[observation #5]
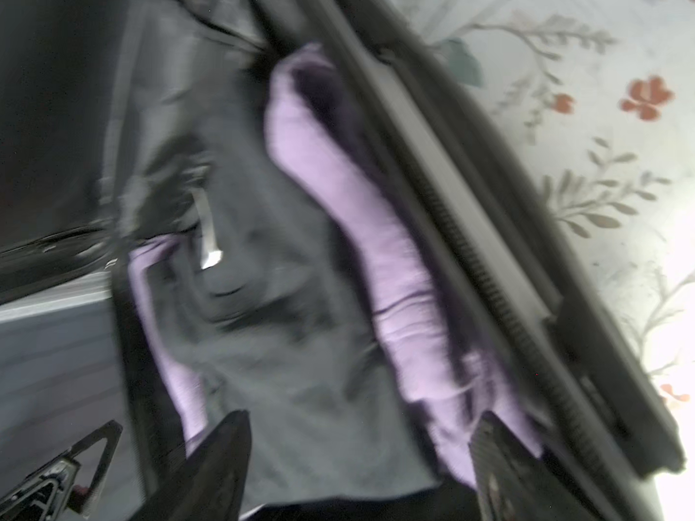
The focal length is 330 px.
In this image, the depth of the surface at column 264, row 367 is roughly 20 centimeters.
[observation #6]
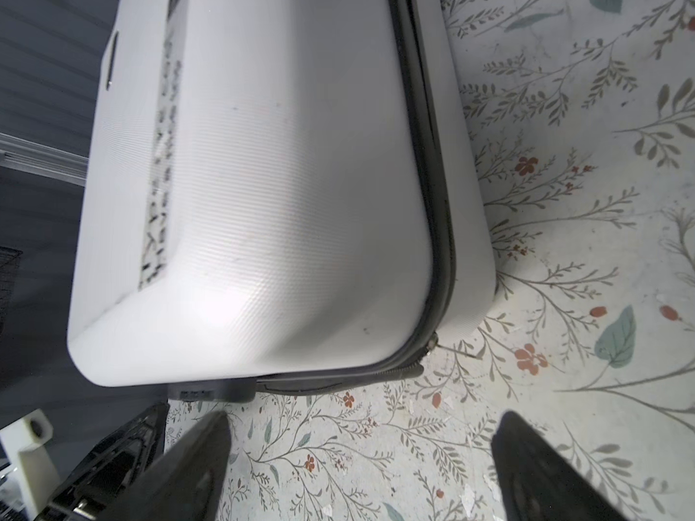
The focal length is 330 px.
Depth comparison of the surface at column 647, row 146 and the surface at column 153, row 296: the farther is the surface at column 647, row 146.
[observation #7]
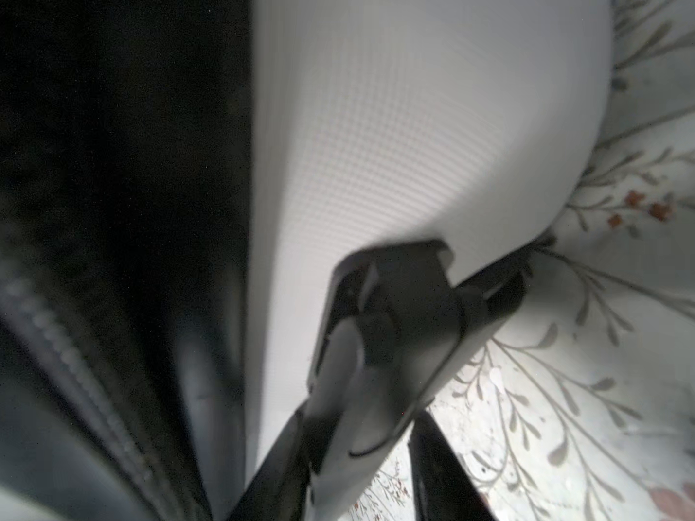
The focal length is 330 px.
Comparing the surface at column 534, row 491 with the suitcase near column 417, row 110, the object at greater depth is the surface at column 534, row 491.
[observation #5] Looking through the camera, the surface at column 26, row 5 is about 18 centimeters away.
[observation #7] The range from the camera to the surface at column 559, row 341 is 10 centimeters.
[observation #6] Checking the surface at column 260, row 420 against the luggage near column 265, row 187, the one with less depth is the luggage near column 265, row 187.
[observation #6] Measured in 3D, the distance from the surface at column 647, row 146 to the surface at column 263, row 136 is 22 centimeters.
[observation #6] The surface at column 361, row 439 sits 31 centimeters from the camera.
